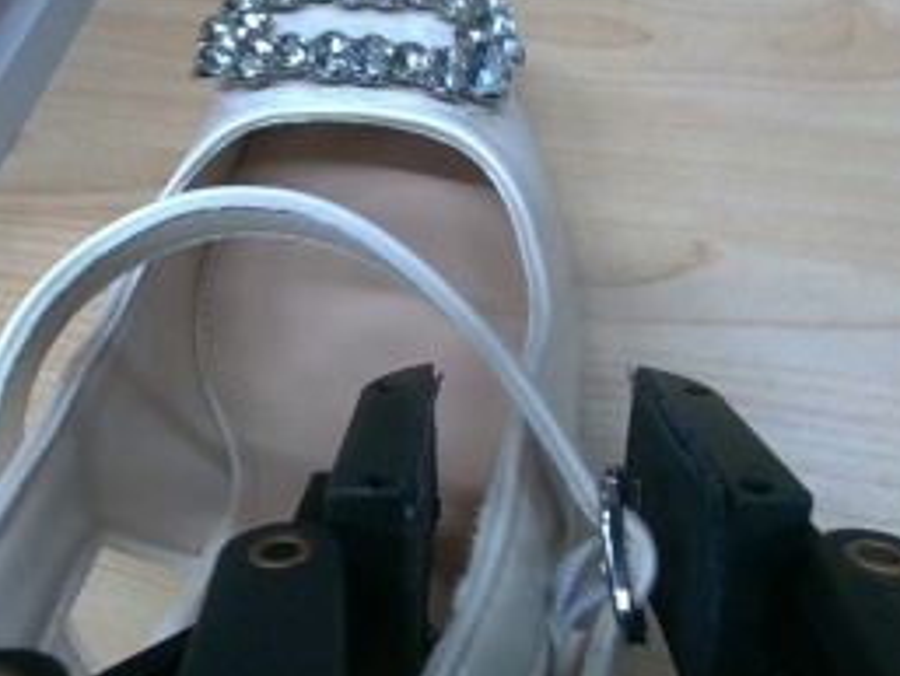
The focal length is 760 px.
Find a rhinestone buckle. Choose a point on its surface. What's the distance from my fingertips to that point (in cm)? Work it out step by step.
Where the fingertips would meet: at (517, 443), depth ≈ 11.2 cm
Rhinestone buckle: at (250, 54), depth ≈ 13.3 cm
Ahead = object depth − fingertip depth = 13.3 − 11.2 = 2.1 cm
Right of the fingertips ≈ -4.5 cm
Down from the fingertips ≈ -6.7 cm
Straight-line distance = √(ahead² + right² + down²) = √(2.1² + (-4.5)² + (-6.7)²) = 8.3 cm
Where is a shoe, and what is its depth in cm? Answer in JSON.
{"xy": [383, 176], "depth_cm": 16.7}
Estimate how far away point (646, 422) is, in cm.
9.7
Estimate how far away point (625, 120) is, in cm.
17.7
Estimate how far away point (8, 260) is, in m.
0.17
